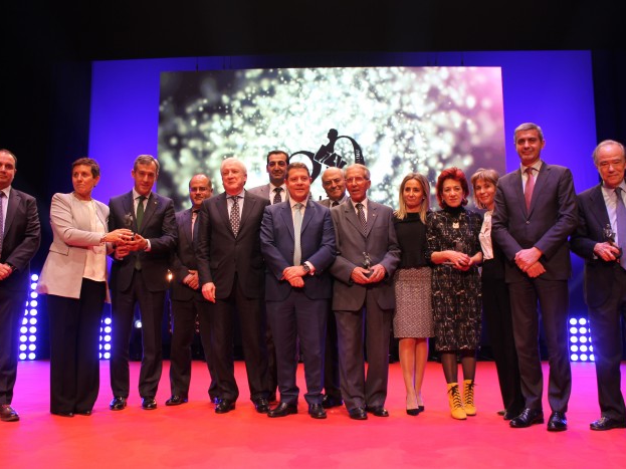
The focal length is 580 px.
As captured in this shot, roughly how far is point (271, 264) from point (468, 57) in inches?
210

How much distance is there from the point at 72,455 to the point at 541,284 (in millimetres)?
2763

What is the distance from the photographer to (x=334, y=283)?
13.2 feet

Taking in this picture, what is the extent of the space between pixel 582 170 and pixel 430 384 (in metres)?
4.10

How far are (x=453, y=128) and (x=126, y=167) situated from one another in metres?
4.42

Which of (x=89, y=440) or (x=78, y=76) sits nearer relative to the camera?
(x=89, y=440)

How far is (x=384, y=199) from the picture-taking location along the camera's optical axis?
7.38 metres

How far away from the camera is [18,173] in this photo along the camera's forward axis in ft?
24.5

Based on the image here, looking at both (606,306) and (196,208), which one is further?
(196,208)

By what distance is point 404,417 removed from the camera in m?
3.82

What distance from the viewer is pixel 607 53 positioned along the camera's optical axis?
762cm

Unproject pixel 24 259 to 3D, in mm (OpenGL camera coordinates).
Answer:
(-1931, -168, -3866)

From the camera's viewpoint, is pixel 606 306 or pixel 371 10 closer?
pixel 606 306

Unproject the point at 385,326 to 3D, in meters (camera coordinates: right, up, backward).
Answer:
(0.49, -0.63, -3.95)

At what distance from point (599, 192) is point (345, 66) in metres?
4.77

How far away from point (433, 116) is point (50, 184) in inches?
198

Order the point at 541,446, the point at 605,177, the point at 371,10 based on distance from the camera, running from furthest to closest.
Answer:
the point at 371,10 → the point at 605,177 → the point at 541,446

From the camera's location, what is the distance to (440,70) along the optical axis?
752 cm

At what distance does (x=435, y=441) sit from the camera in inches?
125

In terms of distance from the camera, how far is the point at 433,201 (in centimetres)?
723

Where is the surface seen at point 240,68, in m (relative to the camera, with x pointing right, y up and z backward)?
(-0.99, 2.26, -7.92)

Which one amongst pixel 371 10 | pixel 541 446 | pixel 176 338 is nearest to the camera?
pixel 541 446

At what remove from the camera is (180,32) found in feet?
23.3
